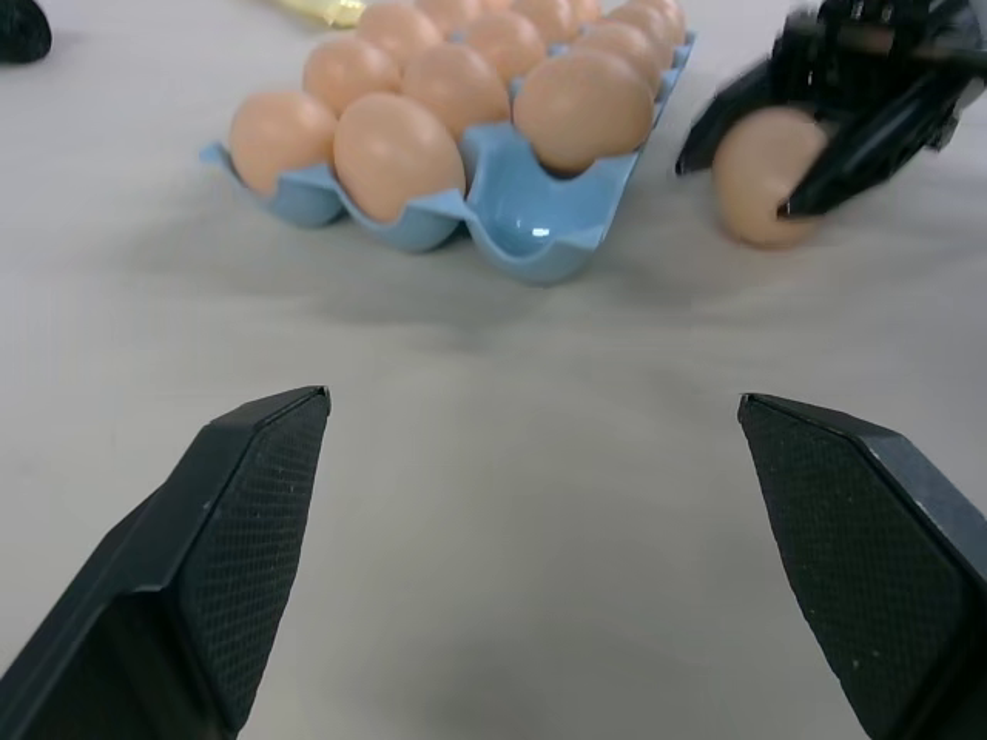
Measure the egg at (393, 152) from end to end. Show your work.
Physical size: about 4.0 cm
Endpoints: (336, 176), (448, 131)
Apparent size = sqrt((448 - 336)^2 + (176 - 131)^2) = 121 px
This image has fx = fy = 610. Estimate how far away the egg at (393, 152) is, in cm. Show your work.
Distance = focal length * physical size / apparent size = 610 * 4.0 / 121 = 20.2 cm
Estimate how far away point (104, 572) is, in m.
0.056
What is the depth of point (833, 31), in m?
0.221
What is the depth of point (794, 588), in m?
0.086
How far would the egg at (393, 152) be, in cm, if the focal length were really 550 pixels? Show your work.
Distance = focal length * physical size / apparent size = 550 * 4.0 / 121 = 18.2 cm
